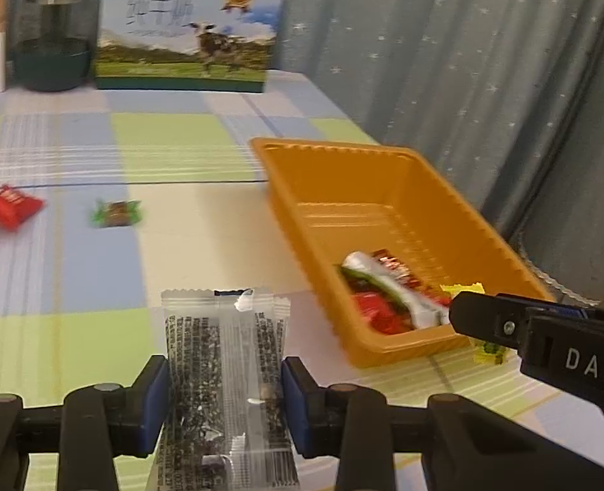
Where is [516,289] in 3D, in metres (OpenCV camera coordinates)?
(0.204, 0.040, 0.414)

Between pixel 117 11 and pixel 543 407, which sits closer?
pixel 543 407

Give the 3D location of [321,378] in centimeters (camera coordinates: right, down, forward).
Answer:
(1.6, 9.8, 34.4)

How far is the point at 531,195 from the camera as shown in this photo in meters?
1.49

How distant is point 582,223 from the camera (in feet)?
4.01

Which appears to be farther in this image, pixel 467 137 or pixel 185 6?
pixel 467 137

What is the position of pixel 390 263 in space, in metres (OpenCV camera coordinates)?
(0.084, 0.016, 0.444)

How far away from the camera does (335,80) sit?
1.04 metres

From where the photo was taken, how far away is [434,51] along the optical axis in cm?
114.4

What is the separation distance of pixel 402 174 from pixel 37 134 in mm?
443

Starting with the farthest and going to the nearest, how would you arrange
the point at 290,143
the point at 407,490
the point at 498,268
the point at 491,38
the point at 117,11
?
1. the point at 491,38
2. the point at 117,11
3. the point at 290,143
4. the point at 498,268
5. the point at 407,490

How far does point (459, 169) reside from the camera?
1331 mm

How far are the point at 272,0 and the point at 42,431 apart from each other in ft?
2.37

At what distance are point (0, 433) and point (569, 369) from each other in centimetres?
14.1

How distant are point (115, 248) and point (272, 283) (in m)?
0.14

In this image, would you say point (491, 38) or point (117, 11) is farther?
point (491, 38)

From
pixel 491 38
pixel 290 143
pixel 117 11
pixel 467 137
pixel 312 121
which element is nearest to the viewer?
pixel 290 143

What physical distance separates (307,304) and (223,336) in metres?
0.25

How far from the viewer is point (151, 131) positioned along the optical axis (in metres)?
0.57

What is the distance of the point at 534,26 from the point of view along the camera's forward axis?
1071 mm

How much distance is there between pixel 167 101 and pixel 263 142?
10.10 inches

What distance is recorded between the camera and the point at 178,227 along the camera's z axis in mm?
437

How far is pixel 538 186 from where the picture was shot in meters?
1.47
